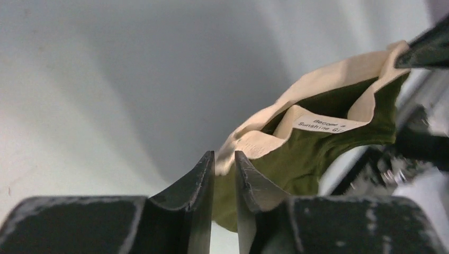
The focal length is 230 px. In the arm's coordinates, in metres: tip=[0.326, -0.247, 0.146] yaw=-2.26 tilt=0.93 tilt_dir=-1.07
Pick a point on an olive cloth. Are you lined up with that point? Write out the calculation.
Olive cloth: pixel (334, 121)
Going straight down, the gripper lands at: (176, 141)
Gap right in the picture ≈ 0.119 m
Gap up in the picture ≈ 0.023 m
Picture right, in the arm's axes = (cos(yaw), sin(yaw)) = (cos(-2.26), sin(-2.26)) = (-0.636, -0.772)
Picture up, in the arm's axes = (-sin(yaw), cos(yaw)) = (0.772, -0.636)
Move = gap right · picture right + gap up · picture up = 0.119 · (-0.636, -0.772) + 0.023 · (0.772, -0.636) = (-0.058, -0.106) m
Goal = tip + move = (0.326, -0.247) + (-0.058, -0.106) = (0.268, -0.353) m
Length of the move = √((-0.058)² + (-0.106)²) = 0.121 m
Lined up (within 0.02 m)? 0.121 ≥ 0.02, so no
